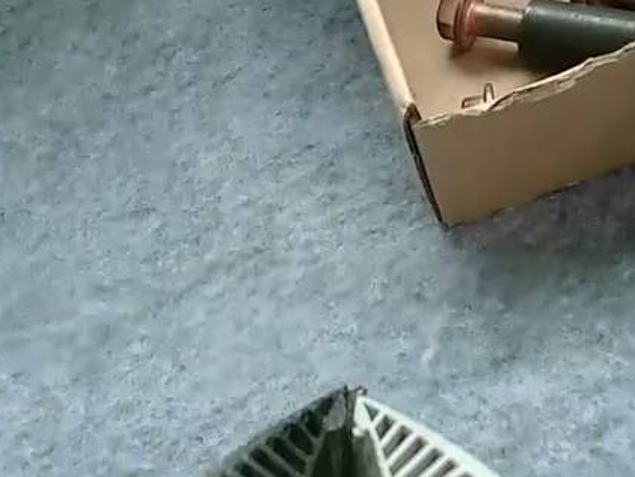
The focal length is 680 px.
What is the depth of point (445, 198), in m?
0.185
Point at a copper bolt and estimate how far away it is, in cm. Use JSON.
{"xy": [463, 17], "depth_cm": 21.0}
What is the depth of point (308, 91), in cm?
23.8
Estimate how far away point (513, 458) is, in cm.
16.8
